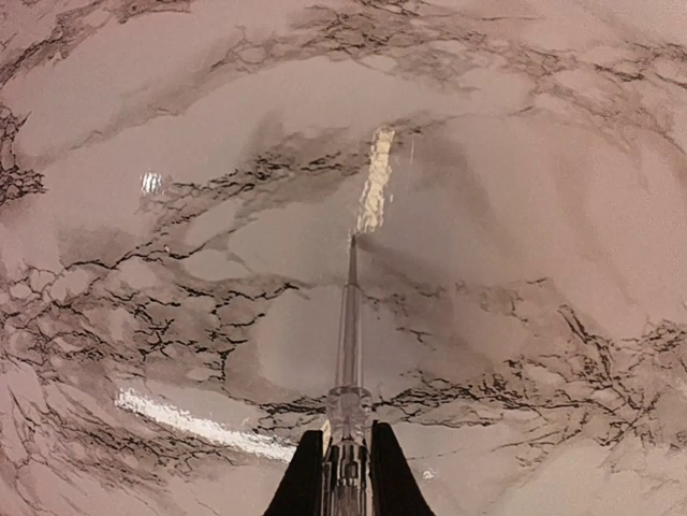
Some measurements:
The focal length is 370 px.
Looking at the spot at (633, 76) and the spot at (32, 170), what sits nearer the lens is the spot at (633, 76).
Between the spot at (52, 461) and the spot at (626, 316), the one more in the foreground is the spot at (626, 316).
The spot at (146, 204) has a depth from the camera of 14.7 cm.
